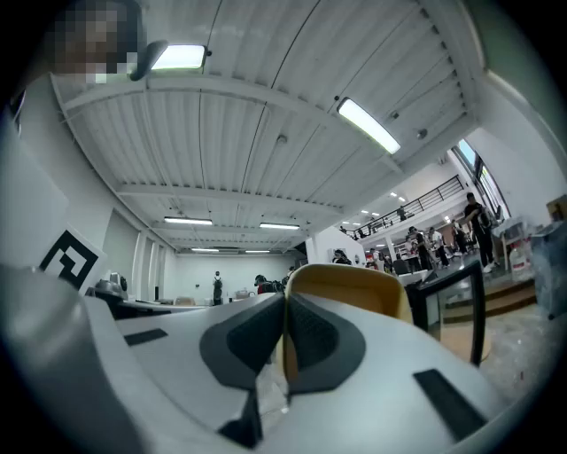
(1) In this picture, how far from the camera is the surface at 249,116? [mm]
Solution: 1271 millimetres
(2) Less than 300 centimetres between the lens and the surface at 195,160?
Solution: Yes
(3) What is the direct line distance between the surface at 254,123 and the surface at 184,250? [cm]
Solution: 580.1 centimetres
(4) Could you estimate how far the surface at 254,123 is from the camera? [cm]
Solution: 136.7 centimetres
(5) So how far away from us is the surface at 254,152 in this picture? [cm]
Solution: 176.9 centimetres
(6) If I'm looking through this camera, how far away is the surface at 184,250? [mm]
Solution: 4936 millimetres
